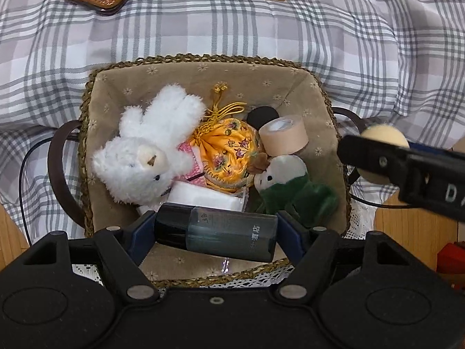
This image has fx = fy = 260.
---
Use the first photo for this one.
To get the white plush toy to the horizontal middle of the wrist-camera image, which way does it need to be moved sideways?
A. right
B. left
A. right
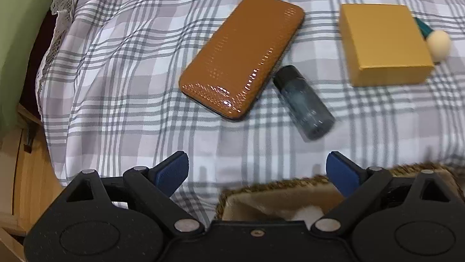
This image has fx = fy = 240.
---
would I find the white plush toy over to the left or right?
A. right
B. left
A. right
